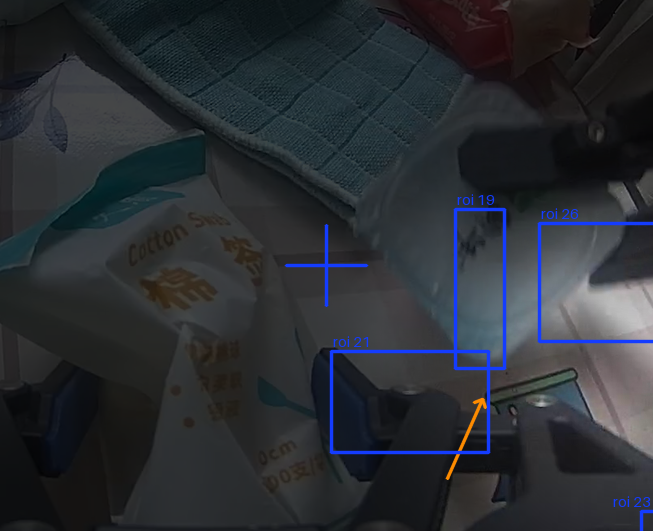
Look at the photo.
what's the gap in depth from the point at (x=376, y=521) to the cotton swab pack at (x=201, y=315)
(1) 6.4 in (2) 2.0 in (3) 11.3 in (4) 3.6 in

(2)

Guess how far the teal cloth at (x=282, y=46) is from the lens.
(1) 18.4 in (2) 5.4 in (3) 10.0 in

(3)

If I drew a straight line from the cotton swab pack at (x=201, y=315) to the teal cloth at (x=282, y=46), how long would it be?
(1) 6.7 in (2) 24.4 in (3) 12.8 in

(1)

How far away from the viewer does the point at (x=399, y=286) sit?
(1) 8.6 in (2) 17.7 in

(1)

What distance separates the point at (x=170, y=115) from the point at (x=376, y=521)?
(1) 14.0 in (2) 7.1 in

(2)

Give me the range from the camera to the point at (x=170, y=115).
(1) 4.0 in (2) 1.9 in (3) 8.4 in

(3)

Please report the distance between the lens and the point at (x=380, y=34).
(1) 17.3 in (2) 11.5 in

(2)

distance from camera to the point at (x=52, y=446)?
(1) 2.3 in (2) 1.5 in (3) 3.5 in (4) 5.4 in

(3)

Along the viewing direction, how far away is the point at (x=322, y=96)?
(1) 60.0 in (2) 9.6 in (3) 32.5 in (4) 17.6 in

(2)

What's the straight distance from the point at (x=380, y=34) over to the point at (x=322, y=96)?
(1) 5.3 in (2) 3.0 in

(2)

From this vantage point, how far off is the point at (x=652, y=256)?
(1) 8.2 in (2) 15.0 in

(1)

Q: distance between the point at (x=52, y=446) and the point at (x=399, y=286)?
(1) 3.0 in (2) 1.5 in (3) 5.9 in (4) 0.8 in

(3)

